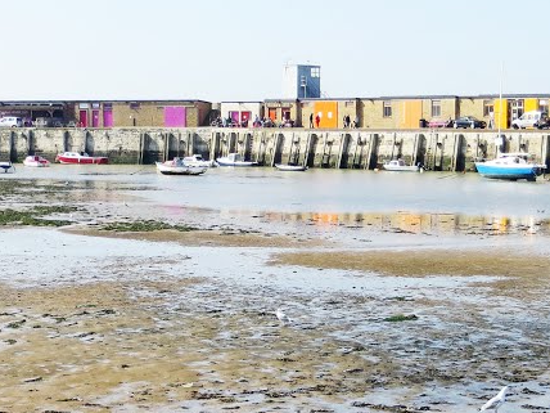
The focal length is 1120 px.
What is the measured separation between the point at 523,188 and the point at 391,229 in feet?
82.8

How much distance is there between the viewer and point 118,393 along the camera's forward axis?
14.0 metres

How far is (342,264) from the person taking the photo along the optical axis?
2724 cm

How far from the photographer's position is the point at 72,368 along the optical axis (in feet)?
50.3

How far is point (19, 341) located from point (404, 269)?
11378 millimetres

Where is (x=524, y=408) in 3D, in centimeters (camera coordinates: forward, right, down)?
(1288, 289, 233)

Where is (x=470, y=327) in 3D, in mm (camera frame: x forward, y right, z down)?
(18417, 3237, 1996)

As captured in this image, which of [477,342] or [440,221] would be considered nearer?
[477,342]

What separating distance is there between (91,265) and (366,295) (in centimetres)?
782

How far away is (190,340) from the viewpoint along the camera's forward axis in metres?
17.4

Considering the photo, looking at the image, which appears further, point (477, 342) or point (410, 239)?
point (410, 239)

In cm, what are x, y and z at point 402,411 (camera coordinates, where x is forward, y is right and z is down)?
(1288, 147, 235)

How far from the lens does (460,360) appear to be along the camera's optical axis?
15.7m

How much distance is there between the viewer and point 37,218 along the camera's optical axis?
40.6 m

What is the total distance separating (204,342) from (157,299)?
4.59 metres

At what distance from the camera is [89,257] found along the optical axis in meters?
28.5

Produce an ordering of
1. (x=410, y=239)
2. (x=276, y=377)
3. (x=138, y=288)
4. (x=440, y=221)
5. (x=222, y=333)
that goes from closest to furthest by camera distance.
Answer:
(x=276, y=377)
(x=222, y=333)
(x=138, y=288)
(x=410, y=239)
(x=440, y=221)

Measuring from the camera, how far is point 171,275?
2504cm

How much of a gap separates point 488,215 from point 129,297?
23173 millimetres

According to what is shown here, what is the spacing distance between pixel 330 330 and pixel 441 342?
2003 millimetres

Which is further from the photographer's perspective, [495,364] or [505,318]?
[505,318]

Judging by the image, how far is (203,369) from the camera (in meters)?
15.2

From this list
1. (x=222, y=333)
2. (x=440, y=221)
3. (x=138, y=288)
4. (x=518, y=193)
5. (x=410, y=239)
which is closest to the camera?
(x=222, y=333)
